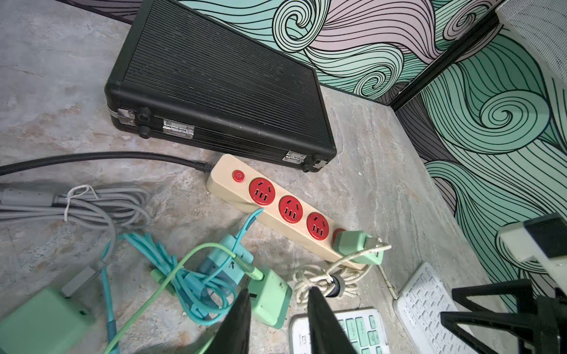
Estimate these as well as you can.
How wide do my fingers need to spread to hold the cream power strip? 2.0 in.
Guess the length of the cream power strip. 7.2 in.
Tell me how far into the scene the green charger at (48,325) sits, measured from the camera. 5.3 in.
